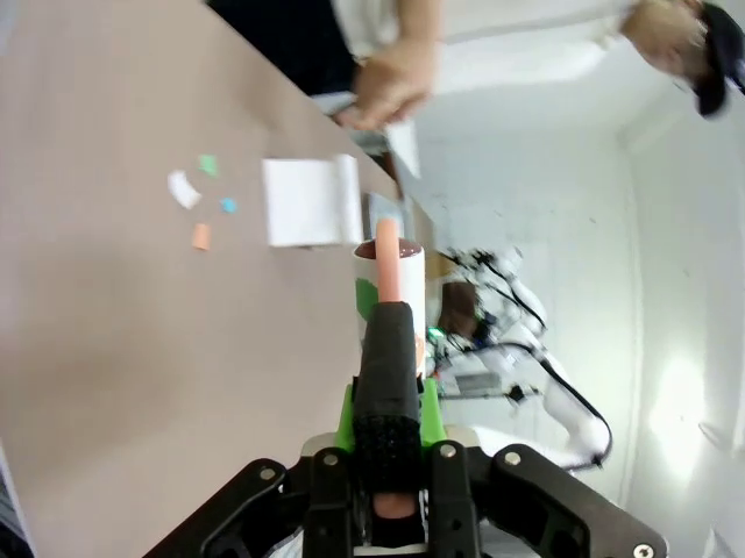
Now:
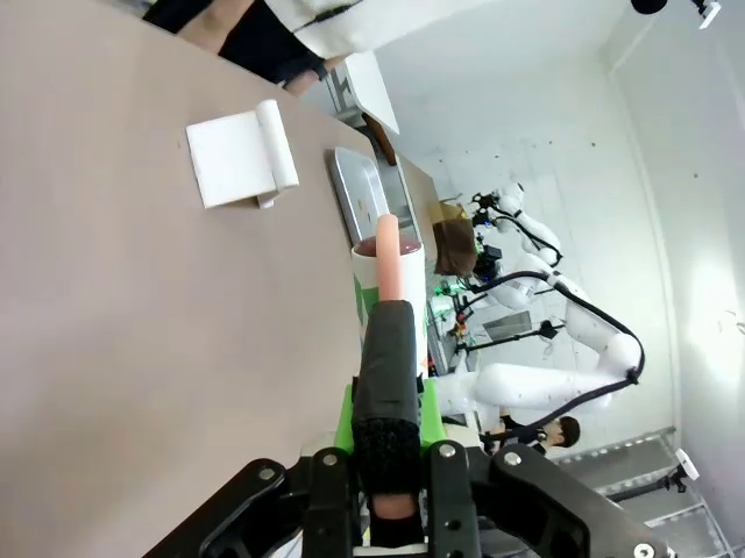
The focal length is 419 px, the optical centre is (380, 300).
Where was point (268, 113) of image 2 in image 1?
[347, 169]
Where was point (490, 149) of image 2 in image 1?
[494, 207]
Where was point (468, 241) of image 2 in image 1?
[471, 304]
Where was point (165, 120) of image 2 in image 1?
[250, 149]
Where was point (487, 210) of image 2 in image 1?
[482, 268]
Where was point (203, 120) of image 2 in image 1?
[278, 153]
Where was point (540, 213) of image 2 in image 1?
[530, 280]
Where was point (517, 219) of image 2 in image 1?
[511, 284]
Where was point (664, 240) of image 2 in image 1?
[643, 327]
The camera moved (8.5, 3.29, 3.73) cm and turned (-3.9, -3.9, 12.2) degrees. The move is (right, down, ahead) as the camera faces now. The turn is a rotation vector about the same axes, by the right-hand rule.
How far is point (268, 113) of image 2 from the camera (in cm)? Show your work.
In image 1: (347, 169)
Lens distortion: too large to triangulate
Estimated depth ≈ 44.4 cm
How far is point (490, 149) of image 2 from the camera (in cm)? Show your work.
In image 1: (494, 207)
Lens distortion: too large to triangulate
Estimated depth ≈ 401.9 cm
